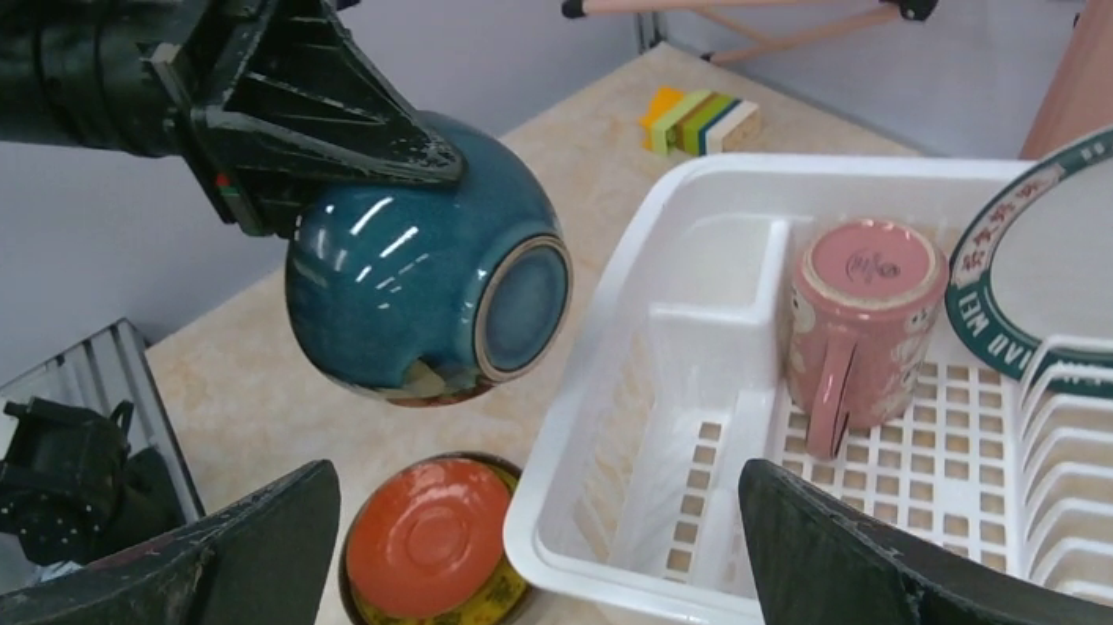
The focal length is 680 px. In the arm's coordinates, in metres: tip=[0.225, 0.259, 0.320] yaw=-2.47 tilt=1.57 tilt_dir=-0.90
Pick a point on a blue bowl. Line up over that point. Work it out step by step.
Blue bowl: at (430, 268)
Spot straight below the gripper: below the picture
Gap right in the picture ≈ -0.043 m
Gap up in the picture ≈ 0.099 m
Picture right, in the arm's axes = (cos(yaw), sin(yaw)) = (cos(-2.47), sin(-2.47)) = (-0.783, -0.622)
Picture up, in the arm's axes = (-sin(yaw), cos(yaw)) = (0.622, -0.783)
Move = gap right × picture right + gap up × picture up = -0.043 × (-0.783, -0.622) + 0.099 × (0.622, -0.783) = (0.095, -0.051) m
New position = tip + move = (0.225, 0.259) + (0.095, -0.051) = (0.320, 0.208) m
Distance to move = √(0.095² + (-0.051)²) = 0.108 m
Already lined up (within 0.02 m)? 0.108 ≥ 0.02, so no
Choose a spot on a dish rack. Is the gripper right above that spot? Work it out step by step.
Dish rack: at (1055, 484)
Spot straight below the gripper: below the picture
Gap right in the picture ≈ 0.268 m
Gap up in the picture ≈ 0.137 m
Picture right, in the arm's axes = (cos(yaw), sin(yaw)) = (cos(-2.47), sin(-2.47)) = (-0.783, -0.622)
Picture up, in the arm's axes = (-sin(yaw), cos(yaw)) = (0.622, -0.783)
Move = gap right × picture right + gap up × picture up = 0.268 × (-0.783, -0.622) + 0.137 × (0.622, -0.783) = (-0.125, -0.274) m
New position = tip + move = (0.225, 0.259) + (-0.125, -0.274) = (0.100, -0.015) m
Distance to move = √((-0.125)² + (-0.274)²) = 0.301 m
Lined up (within 0.02 m)? 0.301 ≥ 0.02, so no
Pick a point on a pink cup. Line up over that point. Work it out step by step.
Pink cup: at (869, 276)
Spot straight below the gripper: below the picture
Gap right in the picture ≈ 0.161 m
Gap up in the picture ≈ 0.221 m
Picture right, in the arm's axes = (cos(yaw), sin(yaw)) = (cos(-2.47), sin(-2.47)) = (-0.783, -0.622)
Picture up, in the arm's axes = (-sin(yaw), cos(yaw)) = (0.622, -0.783)
Move = gap right × picture right + gap up × picture up = 0.161 × (-0.783, -0.622) + 0.221 × (0.622, -0.783) = (0.011, -0.273) m
New position = tip + move = (0.225, 0.259) + (0.011, -0.273) = (0.236, -0.014) m
Distance to move = √(0.011² + (-0.273)²) = 0.273 m
Already lined up (within 0.02 m)? 0.273 ≥ 0.02, so no
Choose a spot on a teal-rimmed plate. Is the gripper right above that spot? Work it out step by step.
Teal-rimmed plate: at (1088, 258)
Spot straight below the gripper: below the picture
Gap right in the picture ≈ 0.289 m
Gap up in the picture ≈ 0.227 m
Picture right, in the arm's axes = (cos(yaw), sin(yaw)) = (cos(-2.47), sin(-2.47)) = (-0.783, -0.622)
Picture up, in the arm's axes = (-sin(yaw), cos(yaw)) = (0.622, -0.783)
Move = gap right × picture right + gap up × picture up = 0.289 × (-0.783, -0.622) + 0.227 × (0.622, -0.783) = (-0.085, -0.357) m
New position = tip + move = (0.225, 0.259) + (-0.085, -0.357) = (0.140, -0.098) m
Distance to move = √((-0.085)² + (-0.357)²) = 0.367 m
Lined up (within 0.02 m)? 0.367 ≥ 0.02, so no
